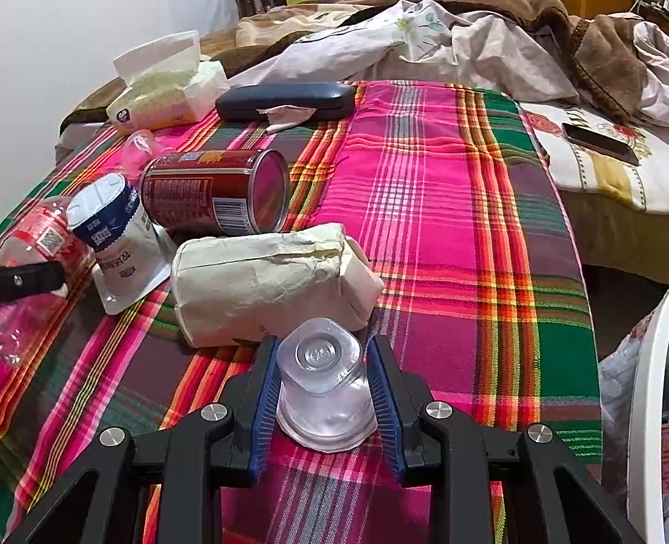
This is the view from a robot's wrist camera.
> How far from the camera would you say the tissue pack near (166, 92) is?
Roughly 31.0 centimeters
> Estimate the distance between the camera and the red tin can near (216, 192).
Roughly 16.8 centimeters
> Which is the more distant of the white yogurt cup near (116, 243) and pixel (508, 127)?
Pixel (508, 127)
> Out of the crumpled paper bag near (272, 282) and the phone near (601, 140), which one is the farther away?
The phone
> For this image, determine the depth of pixel (194, 141).
Roughly 30.7 centimeters
> Could you estimate how far pixel (571, 189) is from the camera?
Roughly 40.4 centimeters
> I need to know: is pixel (229, 251) over 21 centimeters from the camera?
Nope
> What's the depth to pixel (450, 218)?
Roughly 19.4 centimeters
